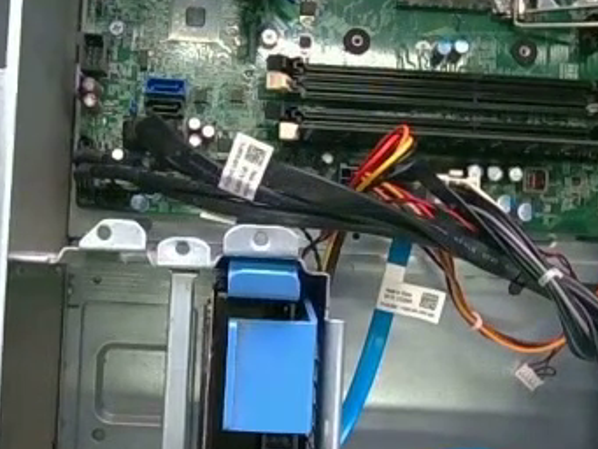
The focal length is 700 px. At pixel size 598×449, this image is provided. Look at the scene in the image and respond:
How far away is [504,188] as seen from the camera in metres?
0.312

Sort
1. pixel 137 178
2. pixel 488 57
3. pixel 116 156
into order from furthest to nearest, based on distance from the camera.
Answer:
pixel 488 57, pixel 116 156, pixel 137 178

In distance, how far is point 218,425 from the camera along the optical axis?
165mm

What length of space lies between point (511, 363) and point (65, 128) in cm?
22.3

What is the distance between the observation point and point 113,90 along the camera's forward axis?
0.981ft

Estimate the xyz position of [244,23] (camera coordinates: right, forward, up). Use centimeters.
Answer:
(-2.4, 30.7, 8.8)

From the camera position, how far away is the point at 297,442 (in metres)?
0.166

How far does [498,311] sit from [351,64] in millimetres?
130

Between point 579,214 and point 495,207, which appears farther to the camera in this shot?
point 579,214

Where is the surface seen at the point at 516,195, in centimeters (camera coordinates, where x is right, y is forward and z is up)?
(9.5, 31.3, 1.3)

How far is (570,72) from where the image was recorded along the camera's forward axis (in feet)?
1.051

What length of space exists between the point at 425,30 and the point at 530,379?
16.5 cm

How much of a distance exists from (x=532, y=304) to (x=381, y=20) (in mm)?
146

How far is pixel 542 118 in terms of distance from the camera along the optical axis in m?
0.312

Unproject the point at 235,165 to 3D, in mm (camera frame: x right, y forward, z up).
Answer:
(-21, 230, 19)

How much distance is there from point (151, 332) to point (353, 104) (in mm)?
135

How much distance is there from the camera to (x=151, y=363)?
0.310m

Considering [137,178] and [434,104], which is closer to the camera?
[137,178]

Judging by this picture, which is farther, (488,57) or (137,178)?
(488,57)

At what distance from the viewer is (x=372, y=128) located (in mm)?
289

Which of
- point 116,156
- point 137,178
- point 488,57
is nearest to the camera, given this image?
point 137,178

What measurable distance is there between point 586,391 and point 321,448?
204 millimetres

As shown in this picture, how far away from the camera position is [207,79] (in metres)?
0.304
